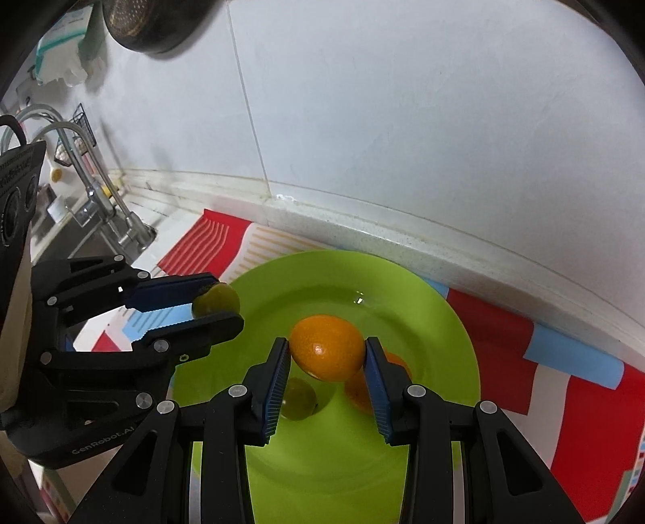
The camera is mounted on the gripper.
depth to the small green fruit seen at (x=298, y=397) - 13.8 cm
estimated depth of the small orange fruit seen at (x=358, y=394) - 13.7 cm
camera proximity the surface at (x=159, y=159) vs the surface at (x=369, y=417) - the surface at (x=369, y=417)
the surface at (x=329, y=302) distance from viewpoint - 20.1 cm
line length the surface at (x=184, y=291) to the small green fruit seen at (x=298, y=397) - 9.3 cm
